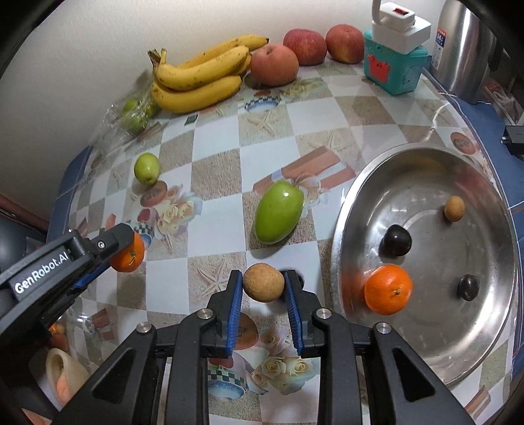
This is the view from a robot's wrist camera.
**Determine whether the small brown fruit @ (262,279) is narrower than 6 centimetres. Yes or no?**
Yes.

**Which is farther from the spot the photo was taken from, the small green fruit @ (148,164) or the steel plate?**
The small green fruit.

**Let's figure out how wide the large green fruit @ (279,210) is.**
Approximately 4 centimetres.

